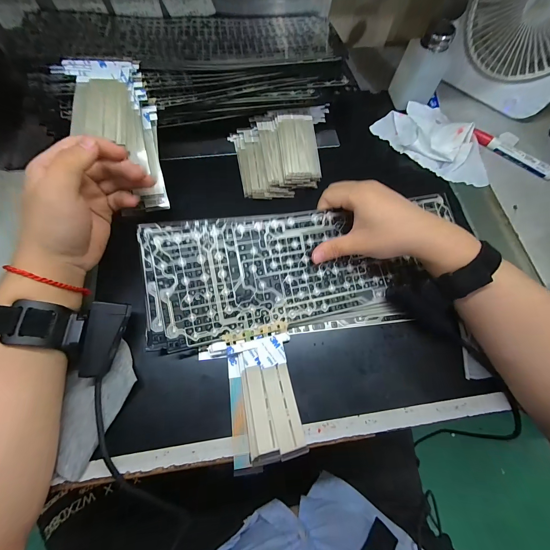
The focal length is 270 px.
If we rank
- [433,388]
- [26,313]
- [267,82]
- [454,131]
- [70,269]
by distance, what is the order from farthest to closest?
[454,131], [267,82], [433,388], [70,269], [26,313]

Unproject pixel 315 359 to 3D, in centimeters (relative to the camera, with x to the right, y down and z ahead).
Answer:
(4.4, 9.1, 28.8)

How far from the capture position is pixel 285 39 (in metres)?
0.351

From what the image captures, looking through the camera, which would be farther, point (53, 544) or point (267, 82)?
point (53, 544)

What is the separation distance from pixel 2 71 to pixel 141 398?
47.1cm

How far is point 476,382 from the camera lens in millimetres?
286

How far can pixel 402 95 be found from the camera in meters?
0.434

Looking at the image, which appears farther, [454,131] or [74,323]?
[454,131]

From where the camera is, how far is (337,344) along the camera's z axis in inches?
11.57

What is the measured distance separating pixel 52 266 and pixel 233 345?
173mm

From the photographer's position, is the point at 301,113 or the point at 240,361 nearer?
the point at 240,361

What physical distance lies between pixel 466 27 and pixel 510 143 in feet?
0.632

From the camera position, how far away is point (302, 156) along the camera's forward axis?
14.13 inches

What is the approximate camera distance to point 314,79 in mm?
346

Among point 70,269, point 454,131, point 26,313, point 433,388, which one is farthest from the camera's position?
point 454,131

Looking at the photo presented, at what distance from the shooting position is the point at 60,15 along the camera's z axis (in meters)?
0.348

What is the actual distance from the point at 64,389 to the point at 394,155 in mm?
508

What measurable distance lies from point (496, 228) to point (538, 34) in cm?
27.8

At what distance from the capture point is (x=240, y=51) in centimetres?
33.5

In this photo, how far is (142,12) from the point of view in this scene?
0.365 meters

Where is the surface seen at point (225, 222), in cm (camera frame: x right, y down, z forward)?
(-5.2, -5.6, 28.5)

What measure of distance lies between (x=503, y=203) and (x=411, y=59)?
25.5 centimetres

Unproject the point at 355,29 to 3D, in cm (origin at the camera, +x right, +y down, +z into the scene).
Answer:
(16.0, -49.0, 53.2)
